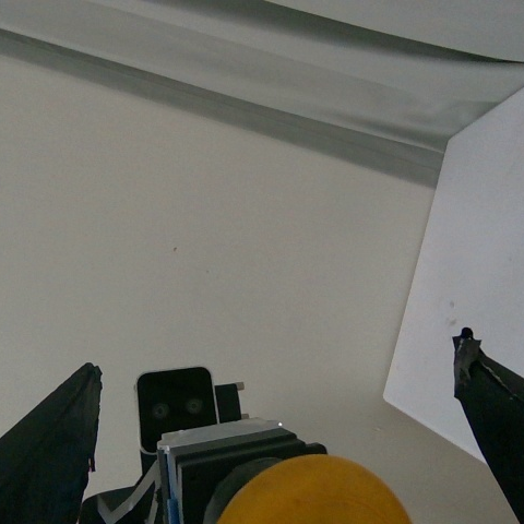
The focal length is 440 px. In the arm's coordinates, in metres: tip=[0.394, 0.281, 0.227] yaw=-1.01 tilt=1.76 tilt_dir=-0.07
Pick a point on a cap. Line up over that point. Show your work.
Cap: at (317, 495)
Spot straight below the gripper: right of the image
Error right in the image ~ -0.015 m
Error up in the image ~ -0.031 m
Image right, in the arm's axes = (cos(yaw), sin(yaw)) = (cos(-1.01), sin(-1.01)) = (0.532, -0.847)
Image up, in the arm's axes = (-sin(yaw), cos(yaw)) = (0.847, 0.532)
Move = error right * image right + error up * image up = -0.015 * (0.532, -0.847) + (-0.031) * (0.847, 0.532) = (-0.034, -0.004) m
Goal = tip + move = (0.394, 0.281) + (-0.034, -0.004) = (0.360, 0.277) m
Length of the move = sqrt((-0.034)**2 + (-0.004)**2) = 0.034 m
Already lined up (within 0.02 m)? 0.034 >= 0.02, so no
